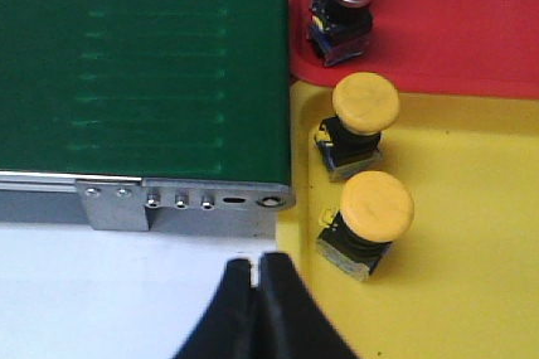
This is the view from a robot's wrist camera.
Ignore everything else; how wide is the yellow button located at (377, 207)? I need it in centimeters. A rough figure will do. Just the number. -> 4
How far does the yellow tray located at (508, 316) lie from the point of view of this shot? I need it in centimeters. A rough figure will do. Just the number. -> 37
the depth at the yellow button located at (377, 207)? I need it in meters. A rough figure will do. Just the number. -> 0.31
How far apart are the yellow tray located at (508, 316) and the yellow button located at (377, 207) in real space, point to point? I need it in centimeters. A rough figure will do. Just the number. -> 12
